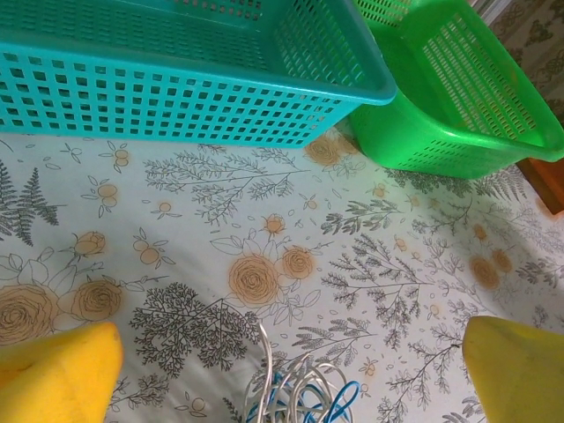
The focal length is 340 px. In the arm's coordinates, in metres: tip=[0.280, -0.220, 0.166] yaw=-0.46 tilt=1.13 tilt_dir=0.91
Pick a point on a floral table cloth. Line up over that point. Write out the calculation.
Floral table cloth: pixel (365, 263)
Going straight down, the gripper lands at: (196, 405)
Gap right in the picture ~ 0.135 m
Gap up in the picture ~ 0.118 m
Picture right, in the arm's axes = (cos(yaw), sin(yaw)) = (cos(-0.46), sin(-0.46)) = (0.896, -0.444)
Picture up, in the arm's axes = (-sin(yaw), cos(yaw)) = (0.444, 0.896)
Move = gap right * picture right + gap up * picture up = 0.135 * (0.896, -0.444) + 0.118 * (0.444, 0.896) = (0.173, 0.046) m
Target = tip + move = (0.280, -0.220) + (0.173, 0.046) = (0.453, -0.174) m
Length of the move = sqrt(0.173**2 + 0.046**2) = 0.179 m
Already lined up (within 0.02 m)? 0.179 >= 0.02, so no
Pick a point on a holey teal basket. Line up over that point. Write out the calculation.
Holey teal basket: pixel (243, 72)
Going straight down, the gripper lands at: (196, 405)
Gap right in the picture ~ -0.016 m (measured parallel to the ground, though from here the point appears right of the landing spot)
Gap up in the picture ~ 0.172 m
Picture right, in the arm's axes = (cos(yaw), sin(yaw)) = (cos(-0.46), sin(-0.46)) = (0.896, -0.444)
Picture up, in the arm's axes = (-sin(yaw), cos(yaw)) = (0.444, 0.896)
Move = gap right * picture right + gap up * picture up = -0.016 * (0.896, -0.444) + 0.172 * (0.444, 0.896) = (0.062, 0.161) m
Target = tip + move = (0.280, -0.220) + (0.062, 0.161) = (0.342, -0.059) m
Length of the move = sqrt(0.062**2 + 0.161**2) = 0.173 m
Already lined up (within 0.02 m)? 0.173 >= 0.02, so no
